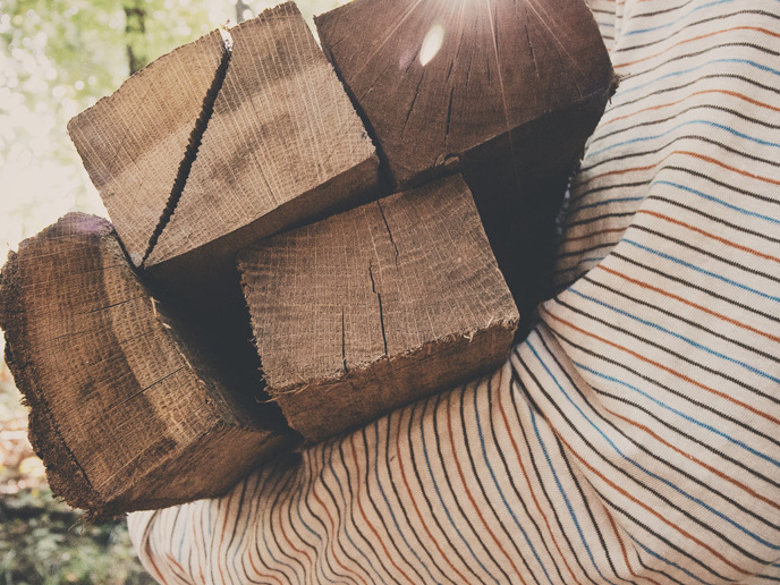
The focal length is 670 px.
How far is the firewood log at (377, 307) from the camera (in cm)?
72.3
